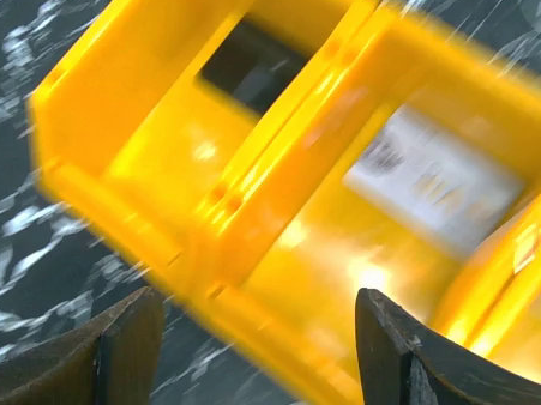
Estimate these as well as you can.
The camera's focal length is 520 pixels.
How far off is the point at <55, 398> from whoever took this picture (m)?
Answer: about 0.079 m
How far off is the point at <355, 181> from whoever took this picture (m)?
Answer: about 0.310 m
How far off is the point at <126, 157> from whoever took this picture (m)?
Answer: about 0.344 m
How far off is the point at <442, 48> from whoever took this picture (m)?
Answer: about 0.245 m
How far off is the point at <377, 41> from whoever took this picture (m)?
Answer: about 0.254 m
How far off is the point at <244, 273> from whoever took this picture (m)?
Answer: about 0.295 m
